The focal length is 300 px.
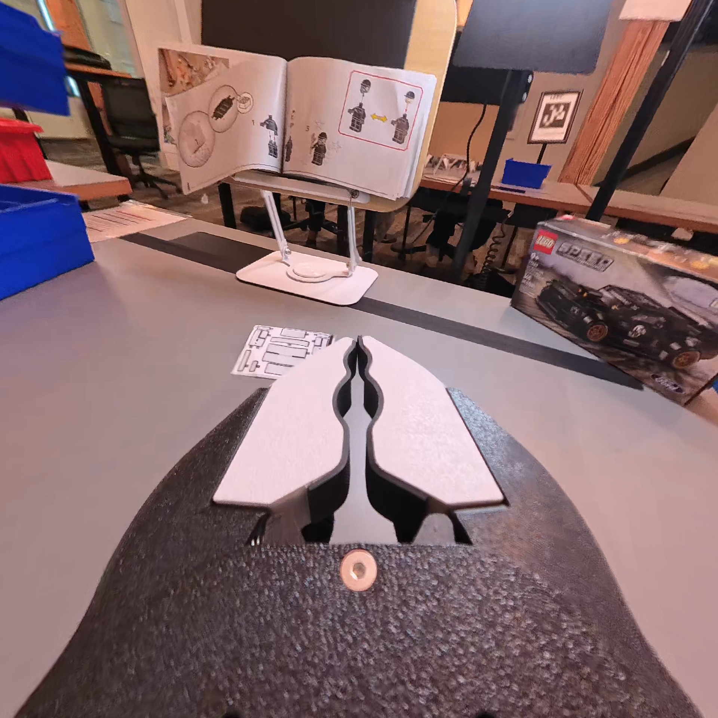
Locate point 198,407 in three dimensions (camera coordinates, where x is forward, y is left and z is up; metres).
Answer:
(0.295, 0.157, -0.048)

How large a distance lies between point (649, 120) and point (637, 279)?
107.7cm

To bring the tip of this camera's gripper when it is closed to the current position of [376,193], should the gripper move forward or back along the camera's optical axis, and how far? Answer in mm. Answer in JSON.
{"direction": "forward", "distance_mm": 233}

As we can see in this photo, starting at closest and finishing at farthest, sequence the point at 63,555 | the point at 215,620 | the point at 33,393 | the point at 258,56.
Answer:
the point at 215,620
the point at 63,555
the point at 33,393
the point at 258,56

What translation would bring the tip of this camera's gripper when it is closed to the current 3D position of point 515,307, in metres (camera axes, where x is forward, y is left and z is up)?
(0.383, -0.275, 0.081)

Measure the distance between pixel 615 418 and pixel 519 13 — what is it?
0.508 m

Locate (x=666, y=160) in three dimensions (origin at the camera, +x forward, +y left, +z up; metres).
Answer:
(4.071, -4.162, 2.676)

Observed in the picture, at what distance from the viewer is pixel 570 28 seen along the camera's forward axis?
1.201 feet

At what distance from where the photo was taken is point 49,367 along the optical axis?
31.9 centimetres

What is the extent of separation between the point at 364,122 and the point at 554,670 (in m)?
0.456

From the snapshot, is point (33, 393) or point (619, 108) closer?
point (33, 393)

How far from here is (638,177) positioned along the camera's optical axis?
14.278 ft

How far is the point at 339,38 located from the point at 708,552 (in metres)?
0.620

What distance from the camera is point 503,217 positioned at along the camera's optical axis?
1.452 m

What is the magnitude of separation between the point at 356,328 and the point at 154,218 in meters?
0.656

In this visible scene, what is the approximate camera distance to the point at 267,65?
372mm

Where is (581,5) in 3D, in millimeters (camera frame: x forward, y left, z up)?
(355, -263, 417)

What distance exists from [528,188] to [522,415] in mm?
1660

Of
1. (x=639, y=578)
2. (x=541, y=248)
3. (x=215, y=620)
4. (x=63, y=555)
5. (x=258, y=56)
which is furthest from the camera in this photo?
(x=541, y=248)

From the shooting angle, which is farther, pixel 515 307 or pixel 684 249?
pixel 515 307

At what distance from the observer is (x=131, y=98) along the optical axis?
325.1 centimetres

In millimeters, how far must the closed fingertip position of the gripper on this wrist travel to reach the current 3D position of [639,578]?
267

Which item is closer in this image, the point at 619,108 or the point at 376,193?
the point at 376,193

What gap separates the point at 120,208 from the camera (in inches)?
30.67

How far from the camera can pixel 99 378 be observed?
313 mm

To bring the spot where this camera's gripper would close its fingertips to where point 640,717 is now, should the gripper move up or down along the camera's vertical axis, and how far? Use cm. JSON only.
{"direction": "down", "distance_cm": 5.1}

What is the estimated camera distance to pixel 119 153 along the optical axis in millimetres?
3539
